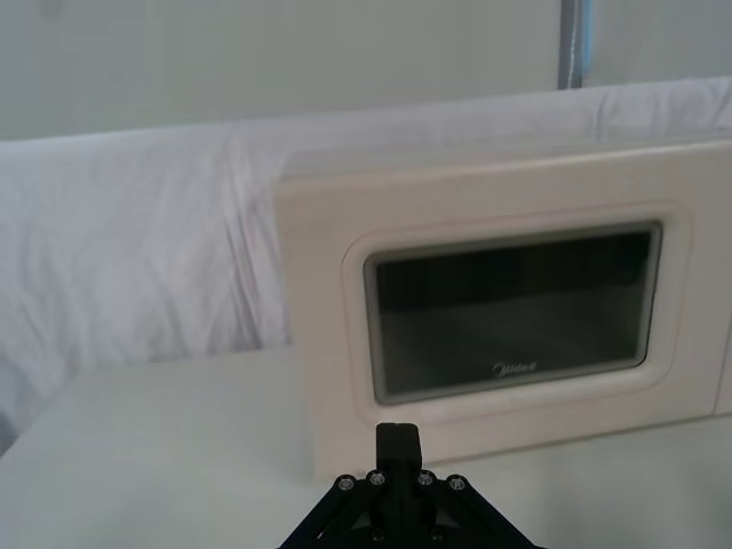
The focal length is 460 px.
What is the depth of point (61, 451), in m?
0.455
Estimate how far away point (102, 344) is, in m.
0.666
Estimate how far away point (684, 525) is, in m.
0.316
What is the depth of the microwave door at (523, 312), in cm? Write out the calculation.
Actual span ≈ 22.7 cm
Endpoints: (370, 329), (652, 298)
Apparent span = √((652 - 370)² + (329 - 298)²) = 284 px
Depth = focal length × actual span / apparent span = 460 × 22.7 / 284 = 36.8 cm
